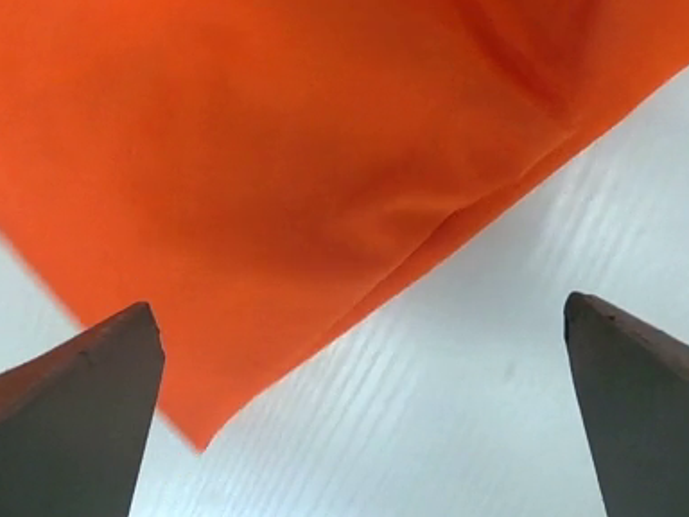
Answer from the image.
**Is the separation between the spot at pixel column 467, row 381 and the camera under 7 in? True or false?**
false

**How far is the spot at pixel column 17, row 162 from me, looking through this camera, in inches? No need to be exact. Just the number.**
10

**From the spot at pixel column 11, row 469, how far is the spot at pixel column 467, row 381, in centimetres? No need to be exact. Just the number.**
18

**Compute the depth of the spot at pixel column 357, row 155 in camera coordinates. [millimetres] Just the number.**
232

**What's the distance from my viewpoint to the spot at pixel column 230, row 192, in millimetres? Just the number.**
238

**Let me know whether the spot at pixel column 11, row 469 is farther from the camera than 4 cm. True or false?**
true

